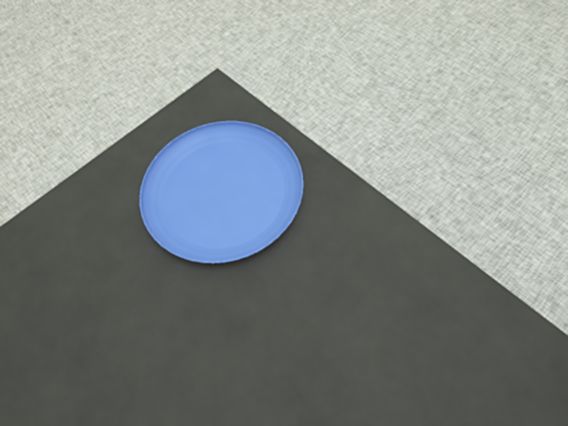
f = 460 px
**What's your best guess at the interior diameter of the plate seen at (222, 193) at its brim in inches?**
approx. 8.8 inches

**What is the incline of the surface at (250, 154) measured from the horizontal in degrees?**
approx. 0 deg

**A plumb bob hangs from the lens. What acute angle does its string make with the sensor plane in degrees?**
approx. 61 deg

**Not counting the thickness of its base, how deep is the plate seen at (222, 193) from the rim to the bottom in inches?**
approx. 0.6 inches

